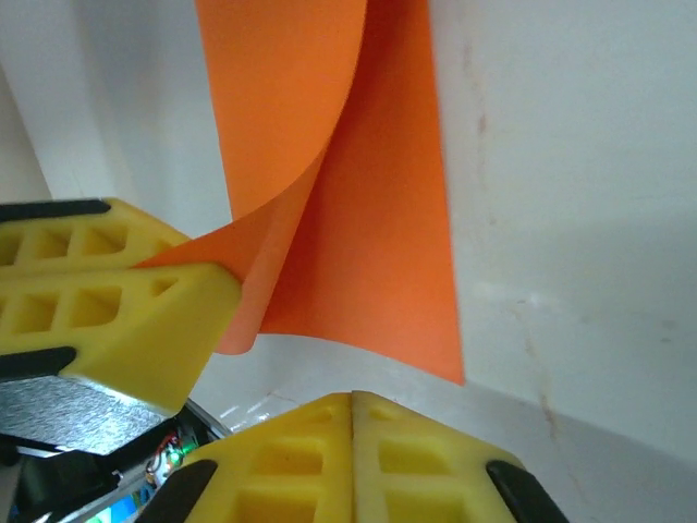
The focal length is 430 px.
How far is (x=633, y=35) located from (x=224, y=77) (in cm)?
14.3

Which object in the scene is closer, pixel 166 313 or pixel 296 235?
pixel 166 313

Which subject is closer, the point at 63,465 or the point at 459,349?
the point at 459,349

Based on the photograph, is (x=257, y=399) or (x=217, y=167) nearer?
(x=217, y=167)

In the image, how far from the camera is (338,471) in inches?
2.42

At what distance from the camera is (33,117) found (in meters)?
0.52

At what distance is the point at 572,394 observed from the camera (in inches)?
4.15

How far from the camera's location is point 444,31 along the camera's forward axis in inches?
3.90

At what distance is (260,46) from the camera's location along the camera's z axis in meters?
0.15

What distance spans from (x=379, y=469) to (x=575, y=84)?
0.260ft

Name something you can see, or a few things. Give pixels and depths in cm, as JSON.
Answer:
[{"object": "sheet", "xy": [370, 208], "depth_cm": 13.5}]

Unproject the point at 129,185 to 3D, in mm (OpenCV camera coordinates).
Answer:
(-162, -57, 318)

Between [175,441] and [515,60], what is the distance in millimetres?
459

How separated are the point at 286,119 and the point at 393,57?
2.10 inches

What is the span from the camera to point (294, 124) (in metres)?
0.15

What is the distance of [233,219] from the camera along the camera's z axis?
0.678ft

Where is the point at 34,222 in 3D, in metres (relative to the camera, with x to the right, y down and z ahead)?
(-0.079, -0.010, 0.107)

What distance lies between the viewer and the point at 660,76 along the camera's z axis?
0.07 metres
